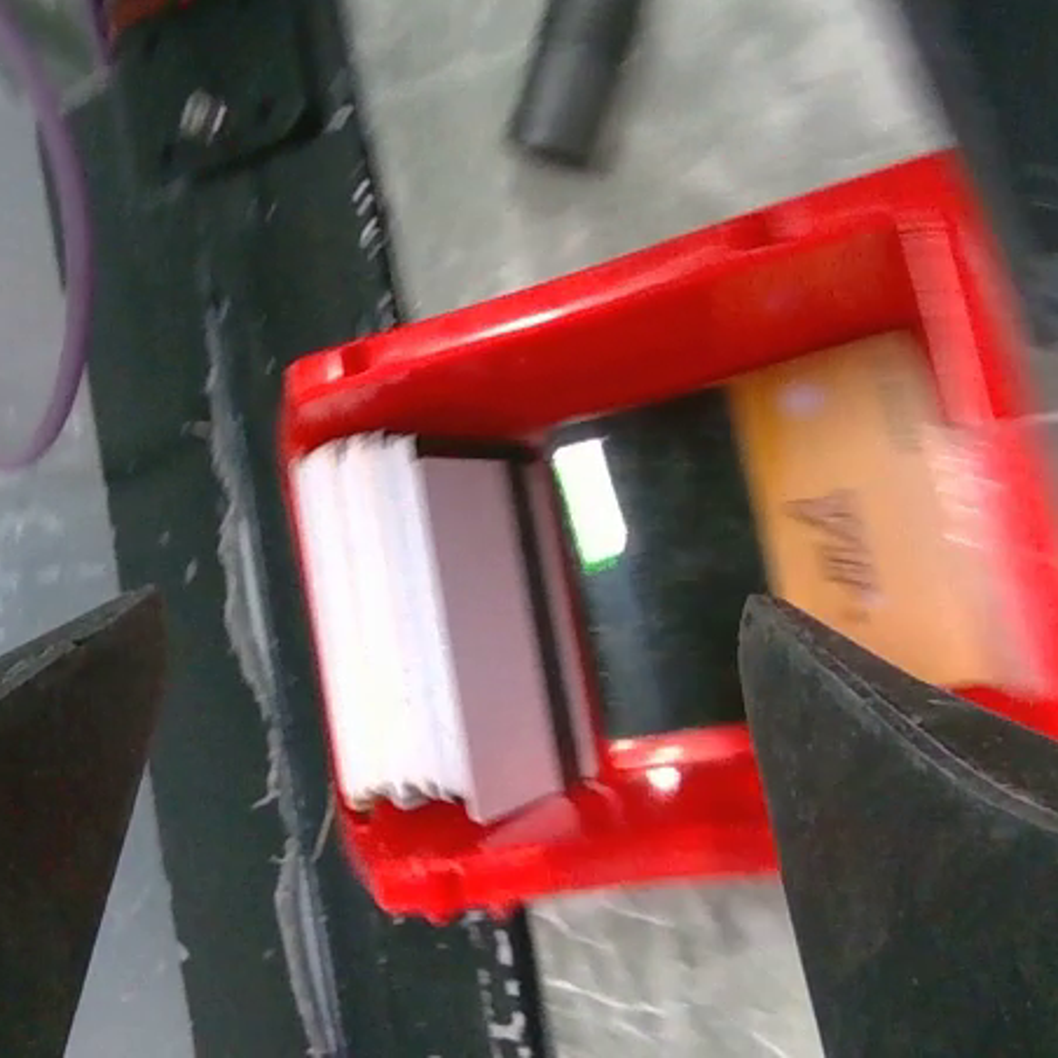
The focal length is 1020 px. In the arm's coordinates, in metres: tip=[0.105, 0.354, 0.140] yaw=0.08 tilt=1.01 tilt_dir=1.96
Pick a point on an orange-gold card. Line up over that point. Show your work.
Orange-gold card: pixel (836, 415)
Spot straight below the gripper: (678, 595)
Error right in the image ≈ 0.040 m
Error up in the image ≈ 0.045 m
Image right, in the arm's axes = (cos(yaw), sin(yaw)) = (cos(0.08), sin(0.08)) = (0.997, 0.080)
Image up, in the arm's axes = (-sin(yaw), cos(yaw)) = (-0.080, 0.997)
Move = error right × image right + error up × image up = 0.040 × (0.997, 0.080) + 0.045 × (-0.080, 0.997) = (0.036, 0.048) m
Goal = tip + move = (0.105, 0.354) + (0.036, 0.048) = (0.141, 0.402) m
Distance to move = √(0.036² + 0.048²) = 0.060 m
Lined up before moving (within 0.02 m)? 0.060 ≥ 0.02, so no
